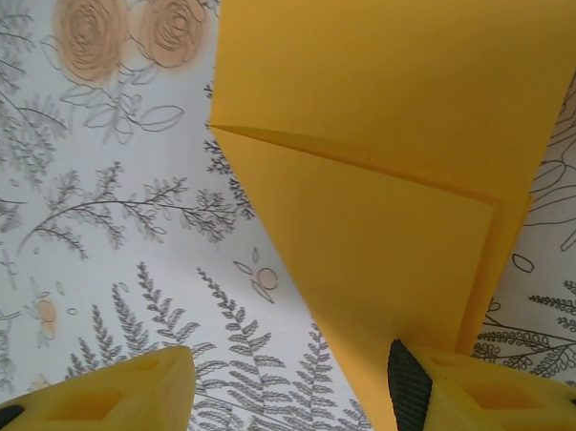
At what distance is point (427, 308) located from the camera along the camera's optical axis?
0.092 meters

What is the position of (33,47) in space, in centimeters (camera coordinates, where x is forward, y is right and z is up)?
(15.6, -10.7, 7.1)

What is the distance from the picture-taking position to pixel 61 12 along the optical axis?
14.6 cm

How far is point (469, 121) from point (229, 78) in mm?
71

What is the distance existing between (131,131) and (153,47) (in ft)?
0.102

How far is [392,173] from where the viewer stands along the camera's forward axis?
0.310 feet

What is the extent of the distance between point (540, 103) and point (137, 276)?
0.465 feet

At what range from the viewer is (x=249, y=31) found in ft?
0.362

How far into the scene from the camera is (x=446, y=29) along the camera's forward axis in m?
0.083

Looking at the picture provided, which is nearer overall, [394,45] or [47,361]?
[394,45]

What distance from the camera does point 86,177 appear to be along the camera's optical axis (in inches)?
6.03

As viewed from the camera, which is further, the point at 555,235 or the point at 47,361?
the point at 47,361

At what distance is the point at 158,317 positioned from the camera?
0.480 ft

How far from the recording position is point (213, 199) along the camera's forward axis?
12.7 centimetres

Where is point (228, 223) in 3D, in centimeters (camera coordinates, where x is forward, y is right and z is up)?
(12.6, -2.0, -0.3)

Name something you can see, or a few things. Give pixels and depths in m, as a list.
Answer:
- paper (392, 133): 0.093 m

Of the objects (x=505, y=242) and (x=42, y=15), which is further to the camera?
(x=42, y=15)

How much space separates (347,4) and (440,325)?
8.4cm
